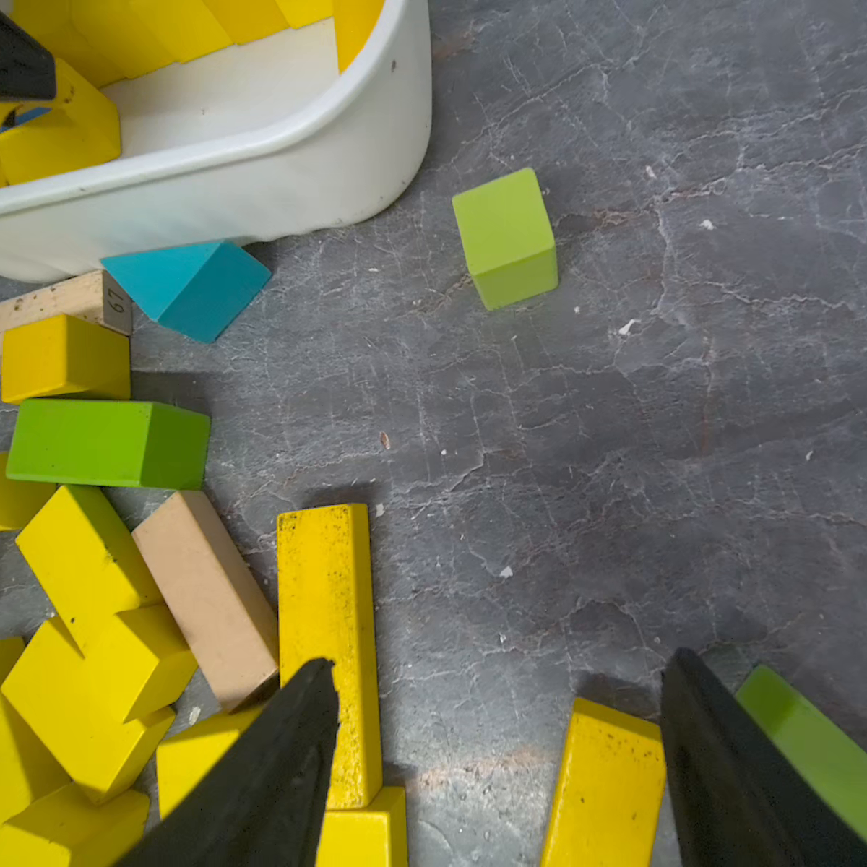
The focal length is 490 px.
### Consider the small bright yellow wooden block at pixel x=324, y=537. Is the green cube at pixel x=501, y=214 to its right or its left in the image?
right

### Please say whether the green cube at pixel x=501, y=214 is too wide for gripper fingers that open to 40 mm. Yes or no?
no

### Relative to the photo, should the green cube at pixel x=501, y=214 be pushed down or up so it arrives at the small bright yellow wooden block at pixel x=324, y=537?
down

